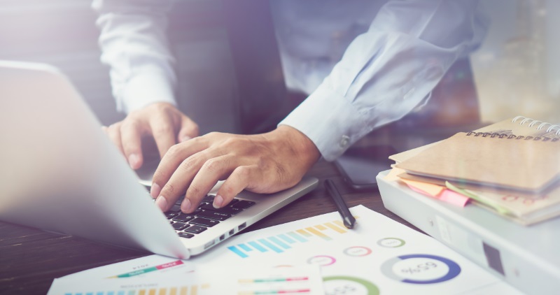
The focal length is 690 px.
How far is the black pen @ (340, 204) from where the picture was taken?
90 centimeters
Please report the distance between the lens and the shirt cuff @ (328, 121).
110 centimeters
Tell me the distance from the viewpoint to the laptop keyboard @ (203, 216).
88 centimeters
Say which is nearer to the lens: pixel (92, 127) or pixel (145, 55).
pixel (92, 127)
Estimate the true distance between the black pen @ (340, 204) and the shirt cuff @ (328, 121).
23 centimeters
Is pixel (304, 72) in excess of 300 centimeters from the lens? (yes/no)
no
Say how far the laptop keyboard @ (203, 216) is from pixel (92, 127).
24 centimeters
